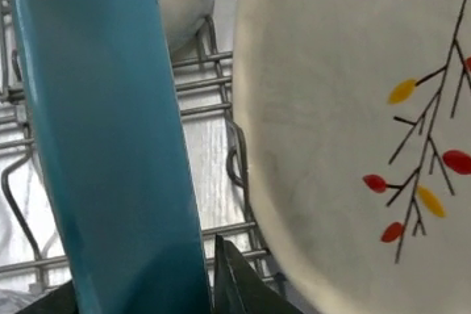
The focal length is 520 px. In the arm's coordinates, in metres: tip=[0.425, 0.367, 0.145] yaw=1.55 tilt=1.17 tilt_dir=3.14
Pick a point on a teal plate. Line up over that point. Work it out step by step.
Teal plate: at (94, 55)
Spot straight below the gripper: (172, 252)
Offset right in the image: about -0.011 m
Offset up in the image: about 0.028 m
Image right, in the arm's axes = (cos(yaw), sin(yaw)) = (cos(1.55), sin(1.55)) = (0.021, 1.000)
Image up, in the arm's axes = (-sin(yaw), cos(yaw)) = (-1.000, 0.021)
Move = offset right * image right + offset up * image up = -0.011 * (0.021, 1.000) + 0.028 * (-1.000, 0.021) = (-0.028, -0.010) m
New position = tip + move = (0.425, 0.367) + (-0.028, -0.010) = (0.397, 0.357) m
Distance to move = sqrt((-0.028)^2 + (-0.010)^2) = 0.030 m
Lined up before the move (within 0.02 m)? 0.030 >= 0.02, so no
